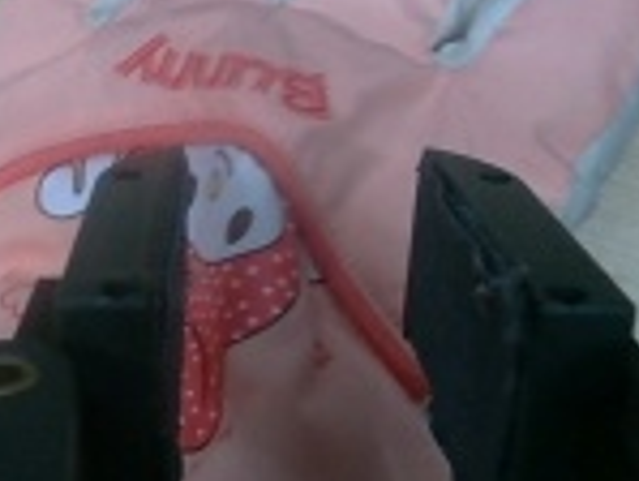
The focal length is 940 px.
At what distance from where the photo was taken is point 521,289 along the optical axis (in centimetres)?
7.9

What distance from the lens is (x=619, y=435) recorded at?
76 mm

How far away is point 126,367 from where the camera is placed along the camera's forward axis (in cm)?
7.3

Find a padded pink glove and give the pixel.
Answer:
(310, 105)

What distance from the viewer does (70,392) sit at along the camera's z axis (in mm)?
67

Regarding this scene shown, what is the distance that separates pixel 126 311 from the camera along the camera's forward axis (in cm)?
7.2

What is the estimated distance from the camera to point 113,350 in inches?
2.87

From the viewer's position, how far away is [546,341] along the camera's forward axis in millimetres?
75
